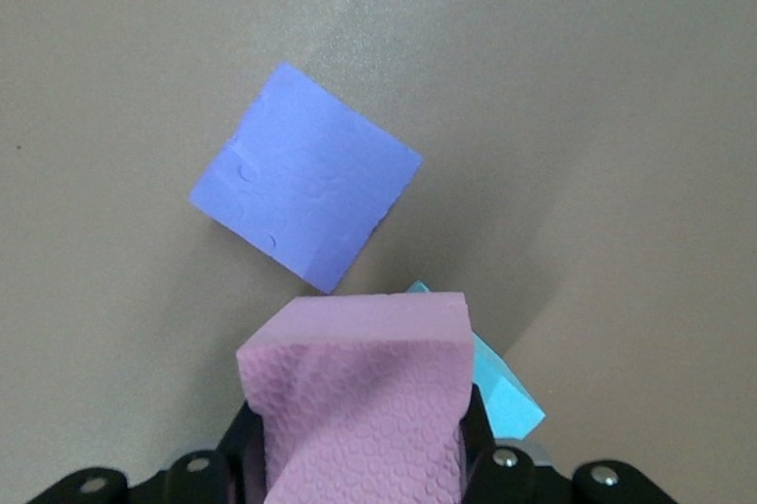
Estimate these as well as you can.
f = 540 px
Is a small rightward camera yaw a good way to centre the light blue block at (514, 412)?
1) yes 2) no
1)
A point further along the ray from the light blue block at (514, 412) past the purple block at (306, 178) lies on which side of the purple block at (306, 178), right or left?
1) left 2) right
1)
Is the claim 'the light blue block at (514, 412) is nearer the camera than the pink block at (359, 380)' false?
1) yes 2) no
1)
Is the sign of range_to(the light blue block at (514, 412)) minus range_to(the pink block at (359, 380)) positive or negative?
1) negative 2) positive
2)
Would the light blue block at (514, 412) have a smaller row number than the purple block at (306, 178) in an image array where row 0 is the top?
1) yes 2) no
2)
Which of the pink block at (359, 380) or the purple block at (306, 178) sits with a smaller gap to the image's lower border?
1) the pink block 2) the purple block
1)
